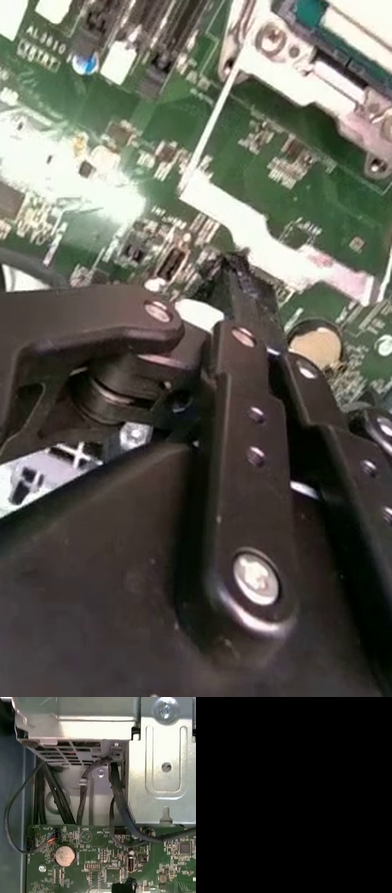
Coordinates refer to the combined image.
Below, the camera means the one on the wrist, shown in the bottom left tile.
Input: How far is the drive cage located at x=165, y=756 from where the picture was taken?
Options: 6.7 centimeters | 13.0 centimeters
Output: 13.0 centimeters
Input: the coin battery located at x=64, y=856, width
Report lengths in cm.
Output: 2.1 centimeters.
